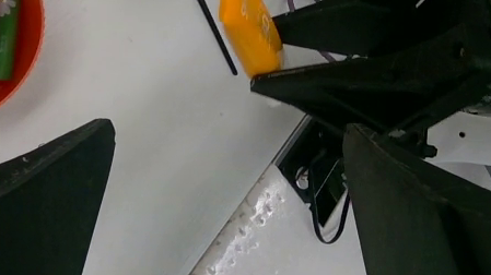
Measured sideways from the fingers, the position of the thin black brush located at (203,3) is four centimetres left.
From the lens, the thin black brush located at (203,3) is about forty-eight centimetres away.
